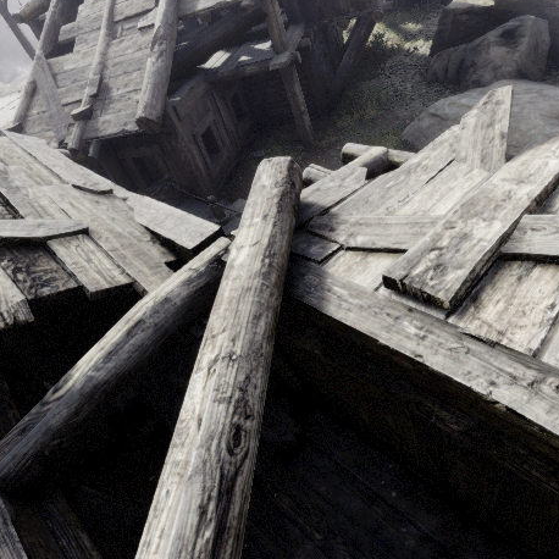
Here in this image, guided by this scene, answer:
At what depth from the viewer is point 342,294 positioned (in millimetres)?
2761

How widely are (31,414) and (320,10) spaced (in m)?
12.3

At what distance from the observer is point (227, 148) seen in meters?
11.9

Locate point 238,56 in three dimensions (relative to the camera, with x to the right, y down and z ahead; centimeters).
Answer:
(-115, -641, 1087)

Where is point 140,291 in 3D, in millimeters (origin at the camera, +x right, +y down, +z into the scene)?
(-1225, 90, 3538)

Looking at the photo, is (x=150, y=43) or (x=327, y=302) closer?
(x=327, y=302)

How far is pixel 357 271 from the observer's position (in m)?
2.87

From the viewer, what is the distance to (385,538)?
4.31 meters

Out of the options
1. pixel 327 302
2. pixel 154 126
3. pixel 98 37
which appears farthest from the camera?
pixel 98 37

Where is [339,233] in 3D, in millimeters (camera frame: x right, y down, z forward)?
(510, -391, 3219)

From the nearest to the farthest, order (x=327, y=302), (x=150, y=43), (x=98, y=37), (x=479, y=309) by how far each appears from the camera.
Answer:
(x=479, y=309)
(x=327, y=302)
(x=150, y=43)
(x=98, y=37)

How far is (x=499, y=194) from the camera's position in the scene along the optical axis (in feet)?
10.4

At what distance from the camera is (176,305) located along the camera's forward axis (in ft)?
10.4

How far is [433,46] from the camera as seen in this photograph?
1295 cm

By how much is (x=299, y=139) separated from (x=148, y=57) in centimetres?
496

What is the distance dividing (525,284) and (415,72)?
13.4 metres

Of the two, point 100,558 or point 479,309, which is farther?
point 100,558

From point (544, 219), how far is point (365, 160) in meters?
2.16

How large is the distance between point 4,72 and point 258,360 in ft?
211

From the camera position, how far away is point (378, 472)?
15.6ft

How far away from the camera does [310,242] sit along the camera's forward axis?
325 centimetres

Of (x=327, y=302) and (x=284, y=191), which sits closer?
(x=327, y=302)

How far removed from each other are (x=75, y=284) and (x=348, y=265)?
2.26m
